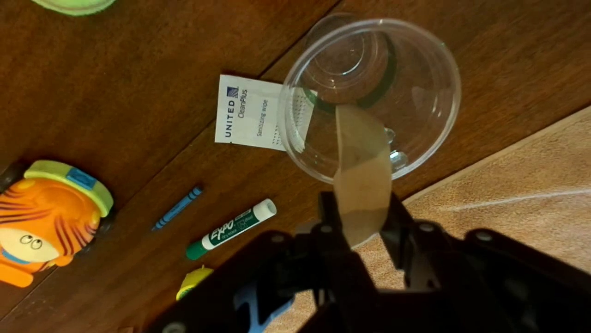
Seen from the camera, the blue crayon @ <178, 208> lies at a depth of 34.7cm.
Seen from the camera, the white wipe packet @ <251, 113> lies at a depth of 29.0cm.
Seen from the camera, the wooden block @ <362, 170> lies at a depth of 15.1cm.
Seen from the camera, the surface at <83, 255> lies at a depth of 38.9cm.
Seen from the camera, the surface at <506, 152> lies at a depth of 33.2cm.
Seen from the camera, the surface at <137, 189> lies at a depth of 33.8cm.
